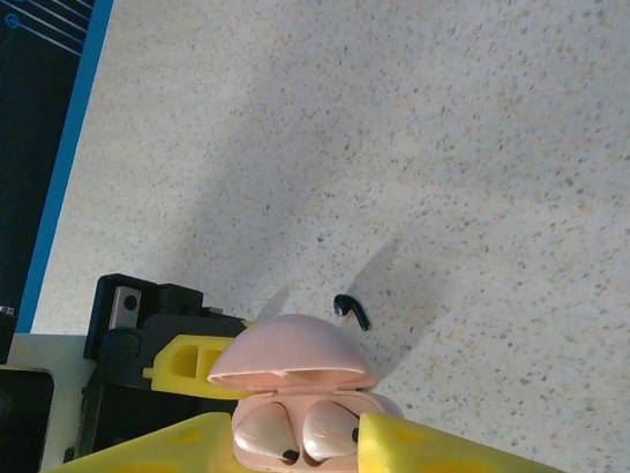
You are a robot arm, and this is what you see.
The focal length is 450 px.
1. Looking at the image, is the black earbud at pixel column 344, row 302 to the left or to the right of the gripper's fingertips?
right
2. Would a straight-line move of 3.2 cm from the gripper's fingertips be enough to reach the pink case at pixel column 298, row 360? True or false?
true
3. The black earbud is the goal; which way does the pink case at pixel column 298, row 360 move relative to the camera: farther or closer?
farther
